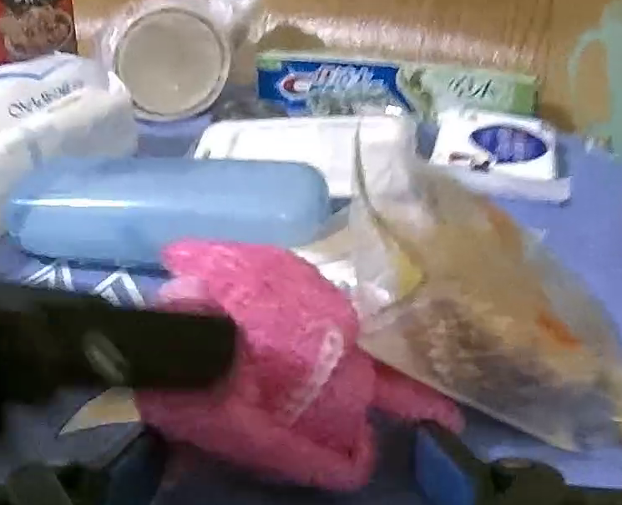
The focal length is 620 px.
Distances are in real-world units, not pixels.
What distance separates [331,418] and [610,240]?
183 millimetres

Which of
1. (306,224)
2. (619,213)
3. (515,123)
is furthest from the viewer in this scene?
(515,123)

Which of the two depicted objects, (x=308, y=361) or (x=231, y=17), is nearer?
(x=308, y=361)

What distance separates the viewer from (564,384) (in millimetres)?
151

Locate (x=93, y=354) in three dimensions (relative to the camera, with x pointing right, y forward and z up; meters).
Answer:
(-0.034, 0.093, -0.016)

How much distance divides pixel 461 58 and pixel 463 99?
6.1 centimetres

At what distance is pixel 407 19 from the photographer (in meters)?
0.410

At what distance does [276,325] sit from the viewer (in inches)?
5.15

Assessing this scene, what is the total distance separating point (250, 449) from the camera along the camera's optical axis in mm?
128

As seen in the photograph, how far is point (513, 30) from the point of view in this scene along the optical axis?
377 millimetres

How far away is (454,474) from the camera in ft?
0.316

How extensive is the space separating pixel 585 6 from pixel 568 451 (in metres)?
0.300

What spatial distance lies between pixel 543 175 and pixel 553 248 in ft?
0.170

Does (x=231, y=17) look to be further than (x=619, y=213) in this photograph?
Yes

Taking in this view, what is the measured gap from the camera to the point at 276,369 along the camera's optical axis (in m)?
0.128

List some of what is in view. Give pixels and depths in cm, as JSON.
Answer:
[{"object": "blue hard case", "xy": [169, 206], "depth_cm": 22.3}]

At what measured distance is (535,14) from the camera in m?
0.365

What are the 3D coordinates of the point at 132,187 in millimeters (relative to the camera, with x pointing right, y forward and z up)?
(-70, 236, 26)
